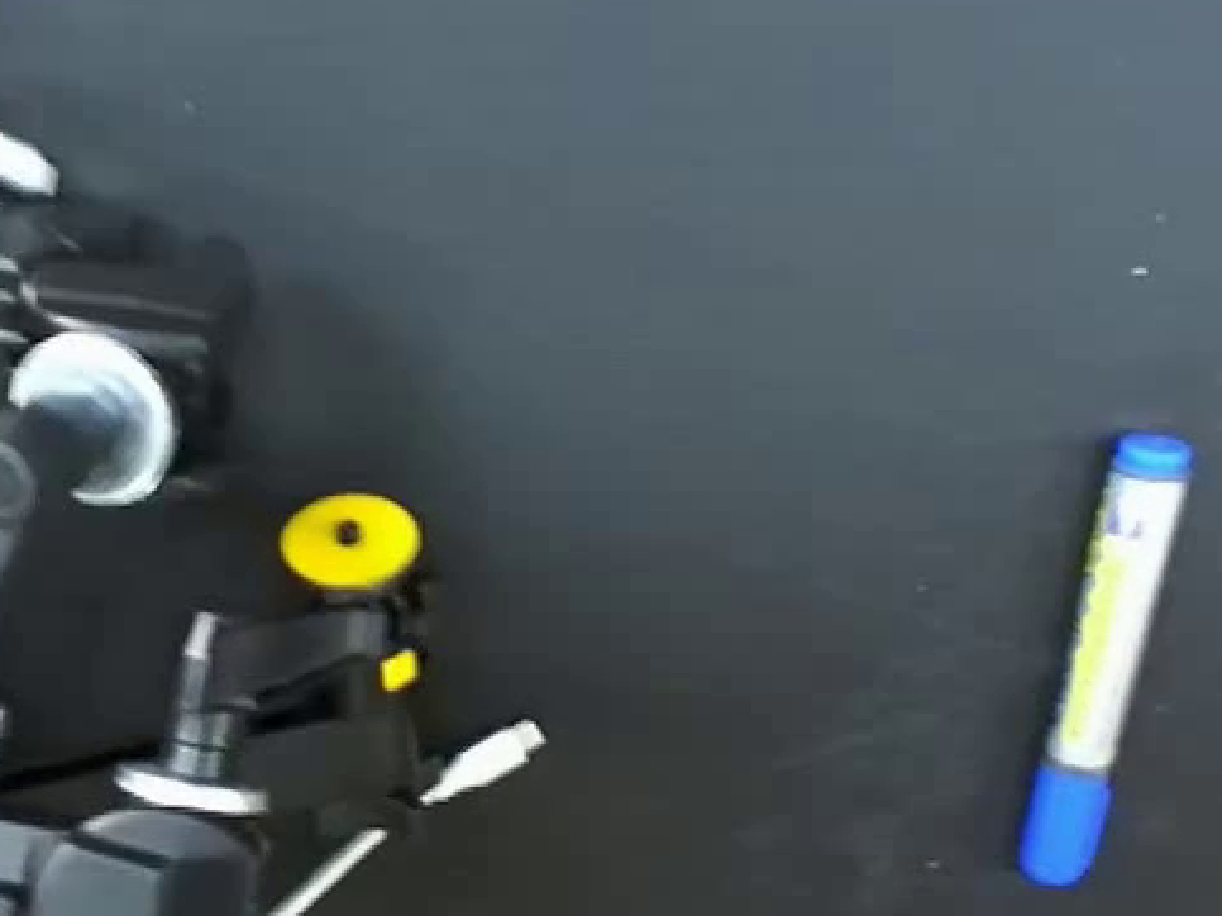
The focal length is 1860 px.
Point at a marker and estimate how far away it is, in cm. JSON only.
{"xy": [1154, 464], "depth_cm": 46.5}
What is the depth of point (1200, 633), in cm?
50.1
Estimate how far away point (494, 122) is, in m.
0.456
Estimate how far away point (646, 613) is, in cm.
51.2
